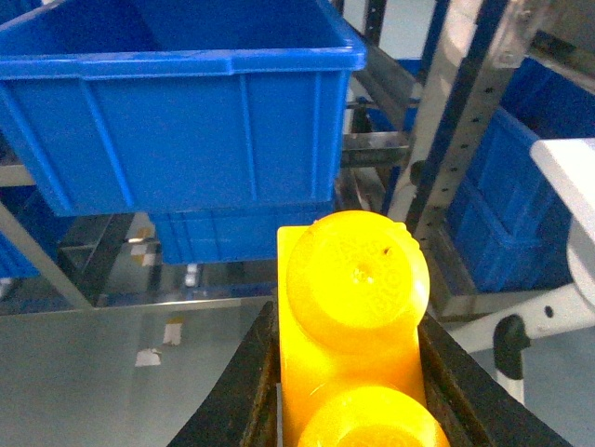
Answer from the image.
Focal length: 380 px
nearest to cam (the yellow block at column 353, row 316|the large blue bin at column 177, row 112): The yellow block
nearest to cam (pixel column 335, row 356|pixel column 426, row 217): Pixel column 335, row 356
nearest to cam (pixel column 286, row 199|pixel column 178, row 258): Pixel column 286, row 199
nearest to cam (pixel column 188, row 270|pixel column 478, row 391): Pixel column 478, row 391
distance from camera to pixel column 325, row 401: 7.1 cm
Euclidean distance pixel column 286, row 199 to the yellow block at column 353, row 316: 36.0 cm
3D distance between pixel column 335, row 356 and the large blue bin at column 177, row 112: 32.9 cm
